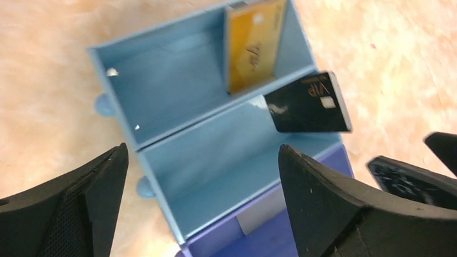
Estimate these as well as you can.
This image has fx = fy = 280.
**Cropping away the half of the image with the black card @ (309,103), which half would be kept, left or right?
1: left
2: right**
1

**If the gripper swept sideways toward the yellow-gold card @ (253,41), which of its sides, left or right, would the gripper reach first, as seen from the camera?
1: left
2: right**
1

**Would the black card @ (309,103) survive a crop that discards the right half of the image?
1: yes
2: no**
2

